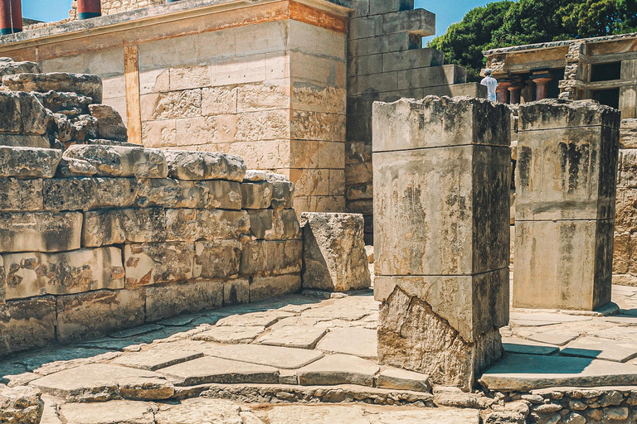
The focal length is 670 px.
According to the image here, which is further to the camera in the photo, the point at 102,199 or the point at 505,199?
the point at 102,199

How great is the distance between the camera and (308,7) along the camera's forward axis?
9.59m

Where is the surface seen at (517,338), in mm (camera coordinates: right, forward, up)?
(1575, 5270, -998)

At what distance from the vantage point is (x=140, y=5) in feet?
45.4

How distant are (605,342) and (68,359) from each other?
4.04 metres

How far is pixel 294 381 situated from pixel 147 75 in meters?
7.51

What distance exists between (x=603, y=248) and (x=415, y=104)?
3033 millimetres

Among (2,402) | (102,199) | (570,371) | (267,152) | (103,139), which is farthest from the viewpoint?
(267,152)

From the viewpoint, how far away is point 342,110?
10344 mm

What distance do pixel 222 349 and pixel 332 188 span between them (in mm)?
5331

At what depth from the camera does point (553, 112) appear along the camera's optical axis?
6.27 meters

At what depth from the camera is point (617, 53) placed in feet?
65.3

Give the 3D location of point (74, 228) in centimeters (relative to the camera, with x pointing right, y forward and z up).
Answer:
(-203, 556, -13)

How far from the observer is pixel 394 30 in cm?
1001

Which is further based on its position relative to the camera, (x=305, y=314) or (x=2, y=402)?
(x=305, y=314)

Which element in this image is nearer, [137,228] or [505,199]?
[505,199]

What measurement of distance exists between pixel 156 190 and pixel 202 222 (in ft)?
2.28

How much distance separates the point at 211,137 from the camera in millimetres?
10203

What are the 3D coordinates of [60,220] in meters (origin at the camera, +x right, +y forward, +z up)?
(-2.11, 5.45, -0.07)

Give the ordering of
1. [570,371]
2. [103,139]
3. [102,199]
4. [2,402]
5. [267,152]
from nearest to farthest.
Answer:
[2,402] → [570,371] → [102,199] → [103,139] → [267,152]

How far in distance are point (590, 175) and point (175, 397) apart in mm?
4221

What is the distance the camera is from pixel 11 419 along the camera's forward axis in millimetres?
3381

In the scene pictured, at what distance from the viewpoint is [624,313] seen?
6.36 meters
